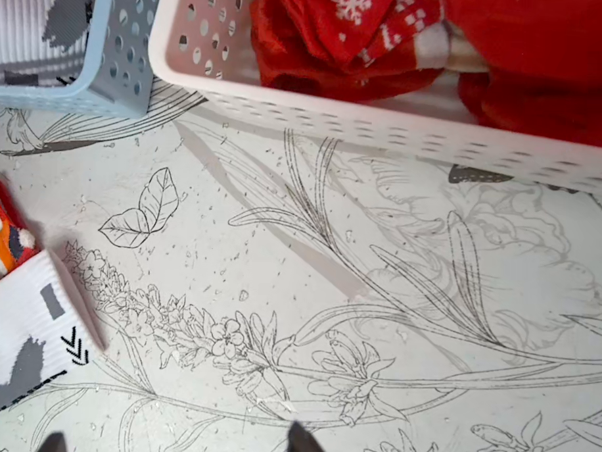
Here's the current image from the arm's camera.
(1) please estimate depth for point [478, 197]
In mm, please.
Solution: about 259 millimeters
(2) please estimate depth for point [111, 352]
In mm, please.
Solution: about 282 millimeters
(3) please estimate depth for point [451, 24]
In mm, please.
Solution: about 232 millimeters
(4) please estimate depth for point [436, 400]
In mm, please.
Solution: about 255 millimeters
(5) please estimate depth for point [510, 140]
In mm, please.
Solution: about 179 millimeters
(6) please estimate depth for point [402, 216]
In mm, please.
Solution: about 263 millimeters
